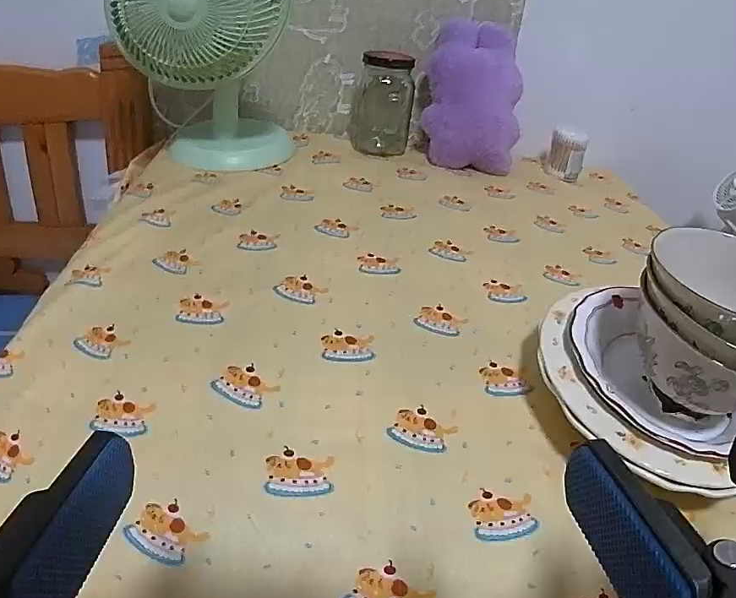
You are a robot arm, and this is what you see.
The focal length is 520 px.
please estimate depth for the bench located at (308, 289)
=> 42.3 centimeters.
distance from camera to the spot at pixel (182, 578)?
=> 21.2 centimeters.
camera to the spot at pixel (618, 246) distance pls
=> 57.1 centimeters.
